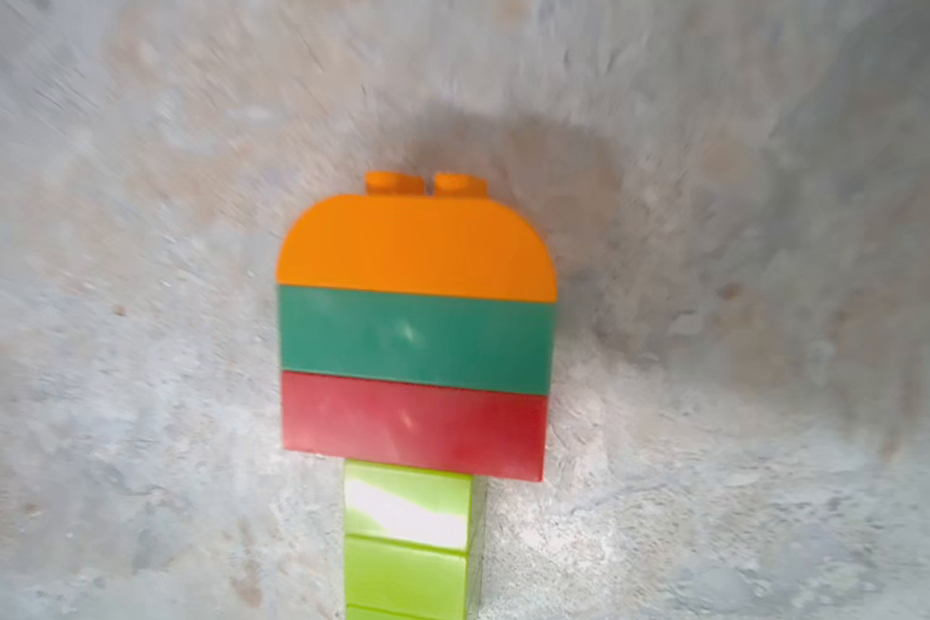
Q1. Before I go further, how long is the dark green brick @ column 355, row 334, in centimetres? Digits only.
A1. 6.0

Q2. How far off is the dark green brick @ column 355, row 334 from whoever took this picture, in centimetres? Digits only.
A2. 12.2

